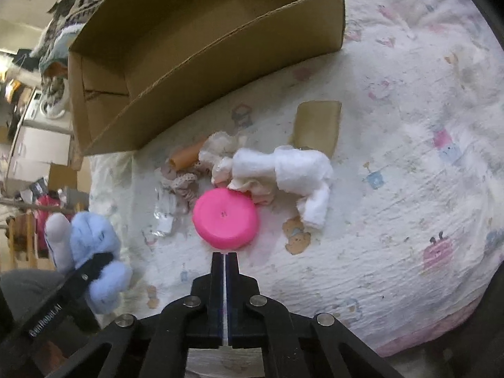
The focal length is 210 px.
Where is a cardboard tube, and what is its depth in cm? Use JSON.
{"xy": [180, 160], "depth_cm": 17.5}
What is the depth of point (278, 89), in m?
0.166
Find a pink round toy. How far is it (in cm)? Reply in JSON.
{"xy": [225, 215], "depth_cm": 14.6}
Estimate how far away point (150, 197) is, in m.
0.236
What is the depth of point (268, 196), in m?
0.146
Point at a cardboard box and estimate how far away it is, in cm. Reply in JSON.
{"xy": [178, 36], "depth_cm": 21.4}
